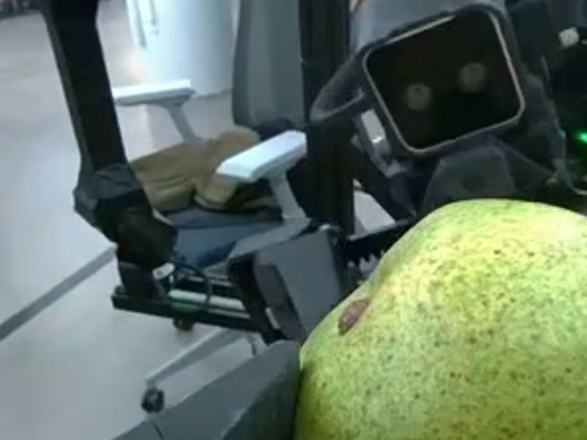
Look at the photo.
point (156, 46) range from camera = 417.7 cm
more distant: point (560, 327) or point (497, 154) = point (497, 154)
sensor-to-point (179, 26) distance = 409.1 cm
est. distance point (264, 301) to point (511, 354) = 15.1 cm
line length point (497, 154) to point (14, 287) = 254.8 cm
